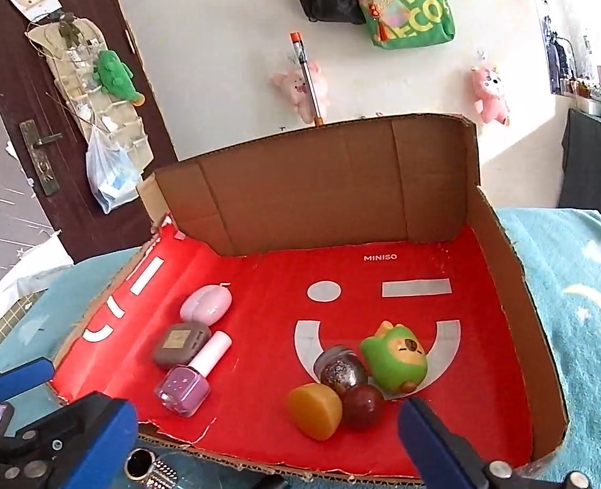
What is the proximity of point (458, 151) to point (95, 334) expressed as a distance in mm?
393

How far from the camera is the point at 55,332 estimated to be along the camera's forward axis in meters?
0.372

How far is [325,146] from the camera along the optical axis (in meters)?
0.316

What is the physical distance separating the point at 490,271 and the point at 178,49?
1.491 metres

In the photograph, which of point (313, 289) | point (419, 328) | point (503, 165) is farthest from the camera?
point (503, 165)

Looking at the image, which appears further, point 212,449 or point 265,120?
point 265,120

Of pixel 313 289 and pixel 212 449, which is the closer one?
pixel 212 449

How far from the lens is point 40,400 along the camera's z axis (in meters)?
0.255

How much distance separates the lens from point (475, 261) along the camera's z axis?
27.1 cm

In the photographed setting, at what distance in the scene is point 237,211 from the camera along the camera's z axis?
379 mm

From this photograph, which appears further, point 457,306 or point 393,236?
point 393,236

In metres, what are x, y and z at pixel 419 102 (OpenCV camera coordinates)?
(0.491, -0.598, 1.193)

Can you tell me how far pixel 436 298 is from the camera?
27.0 centimetres

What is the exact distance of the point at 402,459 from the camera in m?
0.155

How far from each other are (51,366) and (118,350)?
0.303 feet

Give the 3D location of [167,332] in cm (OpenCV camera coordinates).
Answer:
(-12.4, 8.0, 27.8)

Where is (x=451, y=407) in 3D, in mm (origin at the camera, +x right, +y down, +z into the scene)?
(102, 99, 177)

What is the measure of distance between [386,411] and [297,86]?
48.11 inches

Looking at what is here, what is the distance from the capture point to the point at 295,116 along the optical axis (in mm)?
1324

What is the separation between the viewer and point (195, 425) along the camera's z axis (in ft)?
0.666

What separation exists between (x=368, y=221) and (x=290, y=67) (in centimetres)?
112.0

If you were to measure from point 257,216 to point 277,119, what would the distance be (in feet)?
3.585

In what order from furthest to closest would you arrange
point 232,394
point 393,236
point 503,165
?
point 503,165 > point 393,236 > point 232,394
